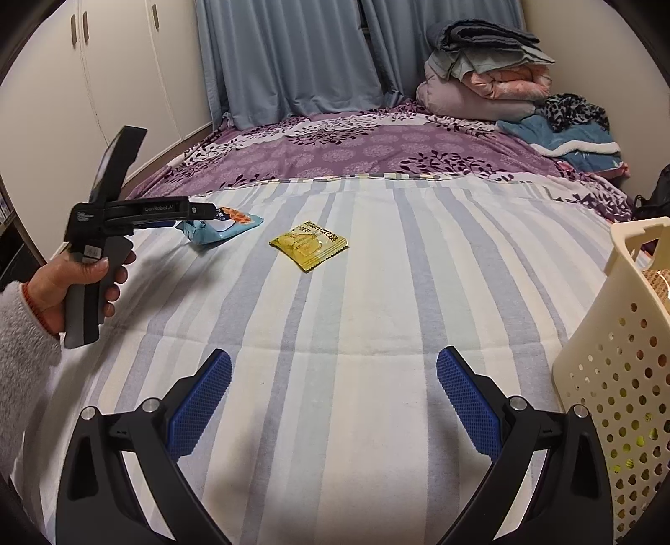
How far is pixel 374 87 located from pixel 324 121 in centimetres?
34.7

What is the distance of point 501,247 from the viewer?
0.222 meters

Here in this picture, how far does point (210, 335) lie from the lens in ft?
0.632

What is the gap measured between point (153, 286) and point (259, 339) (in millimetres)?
185

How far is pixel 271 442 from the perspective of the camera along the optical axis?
0.416ft

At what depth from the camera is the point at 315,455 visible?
119 millimetres

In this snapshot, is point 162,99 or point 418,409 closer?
point 418,409

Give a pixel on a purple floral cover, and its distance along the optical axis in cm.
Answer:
(356, 147), 72.1 cm

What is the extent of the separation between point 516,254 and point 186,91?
150.3 centimetres

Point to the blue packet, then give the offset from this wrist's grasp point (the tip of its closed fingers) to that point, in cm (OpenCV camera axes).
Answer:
(222, 229), offset (-14.5, -9.8, 17.8)

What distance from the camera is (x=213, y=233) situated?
0.984ft

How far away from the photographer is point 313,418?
13.6 cm

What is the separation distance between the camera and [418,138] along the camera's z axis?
2.435 ft

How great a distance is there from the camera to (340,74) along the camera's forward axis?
102.7 cm

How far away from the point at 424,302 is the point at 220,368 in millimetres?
148

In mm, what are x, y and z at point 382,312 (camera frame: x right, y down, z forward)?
(35, 26, 187)

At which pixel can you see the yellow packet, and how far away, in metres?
(309, 244), 0.248 metres

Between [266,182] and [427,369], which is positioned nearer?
[427,369]

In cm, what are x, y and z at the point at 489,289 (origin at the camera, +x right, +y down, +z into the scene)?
(12.8, 1.0, 18.4)

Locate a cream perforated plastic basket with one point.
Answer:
(607, 369)

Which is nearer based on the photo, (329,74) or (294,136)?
(294,136)
